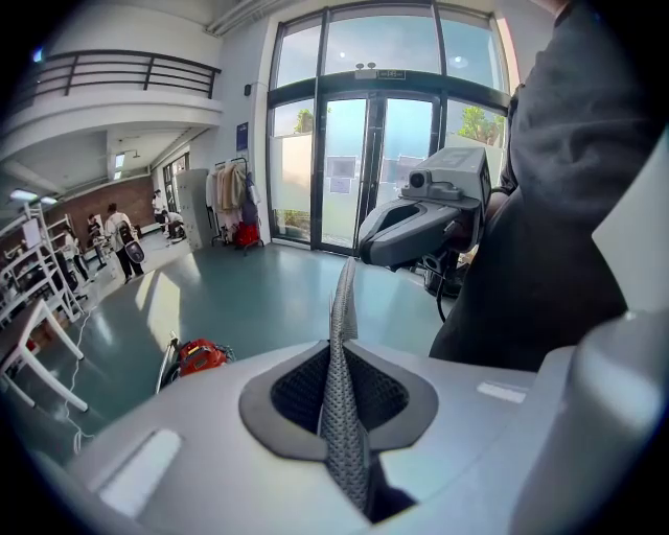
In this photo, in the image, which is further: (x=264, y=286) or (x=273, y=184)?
(x=273, y=184)

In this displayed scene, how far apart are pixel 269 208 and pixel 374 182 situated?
181.6cm

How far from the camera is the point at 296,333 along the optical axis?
1.195 meters

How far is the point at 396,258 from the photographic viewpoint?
130 millimetres

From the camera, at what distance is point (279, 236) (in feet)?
9.171

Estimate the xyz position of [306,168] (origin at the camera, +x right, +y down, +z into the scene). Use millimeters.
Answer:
(-399, -1402, 2099)

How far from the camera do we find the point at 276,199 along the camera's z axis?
2.495 meters

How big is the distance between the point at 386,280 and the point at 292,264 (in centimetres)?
127.5

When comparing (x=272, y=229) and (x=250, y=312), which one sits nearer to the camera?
(x=250, y=312)

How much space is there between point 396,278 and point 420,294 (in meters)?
0.379

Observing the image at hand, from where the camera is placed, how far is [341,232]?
7.660 feet

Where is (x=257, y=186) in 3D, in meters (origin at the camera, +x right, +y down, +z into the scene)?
(-1.205, -1.221, 2.203)

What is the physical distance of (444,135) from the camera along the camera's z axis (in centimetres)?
128.3

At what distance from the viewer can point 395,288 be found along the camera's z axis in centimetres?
177.7

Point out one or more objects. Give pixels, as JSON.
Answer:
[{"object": "thin grey mesh sheet", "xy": [342, 304]}]

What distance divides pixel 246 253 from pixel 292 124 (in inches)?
84.59

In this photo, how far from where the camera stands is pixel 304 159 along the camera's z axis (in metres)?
2.047
